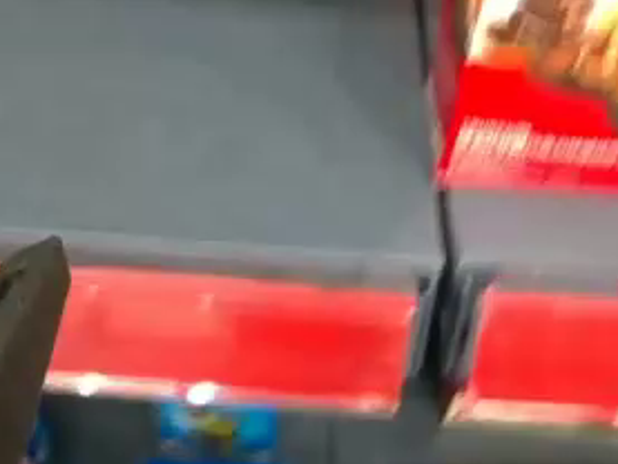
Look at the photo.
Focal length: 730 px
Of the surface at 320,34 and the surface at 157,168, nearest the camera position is the surface at 157,168.
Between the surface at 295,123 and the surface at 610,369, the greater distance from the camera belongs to the surface at 295,123.
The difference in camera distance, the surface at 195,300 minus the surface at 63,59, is -0.064 m.
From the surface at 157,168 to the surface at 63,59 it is 0.071 m.
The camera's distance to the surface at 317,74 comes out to 0.279 m.
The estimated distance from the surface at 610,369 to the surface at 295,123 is 0.131 m.
